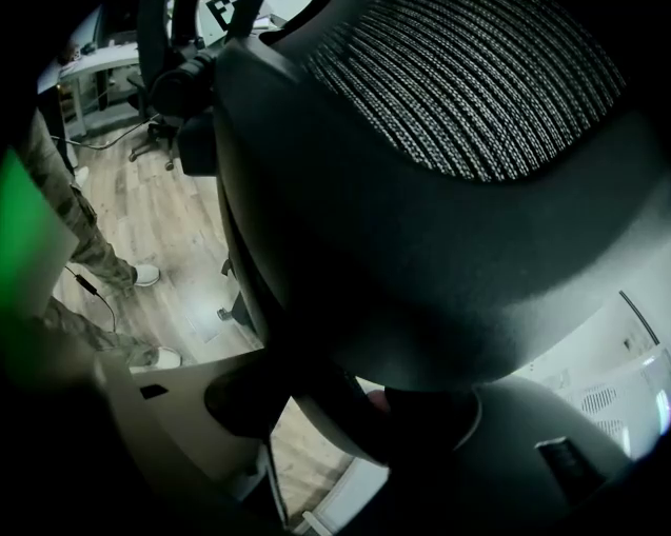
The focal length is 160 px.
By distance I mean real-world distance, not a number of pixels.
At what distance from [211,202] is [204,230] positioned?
24.2cm

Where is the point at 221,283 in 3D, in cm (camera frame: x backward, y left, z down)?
(-85.1, 69.1, 9.7)

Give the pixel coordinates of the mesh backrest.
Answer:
[462,93]

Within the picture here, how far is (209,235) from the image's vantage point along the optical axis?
34.59 inches

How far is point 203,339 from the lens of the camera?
685 mm

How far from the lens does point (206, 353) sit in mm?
670

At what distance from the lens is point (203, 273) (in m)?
0.798

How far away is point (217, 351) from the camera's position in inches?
27.93

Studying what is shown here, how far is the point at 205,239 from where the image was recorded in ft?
2.818

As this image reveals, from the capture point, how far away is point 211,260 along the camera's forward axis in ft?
2.781

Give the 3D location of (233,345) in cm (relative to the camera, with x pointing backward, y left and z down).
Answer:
(-77.2, 58.5, 44.5)

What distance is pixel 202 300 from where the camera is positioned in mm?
750
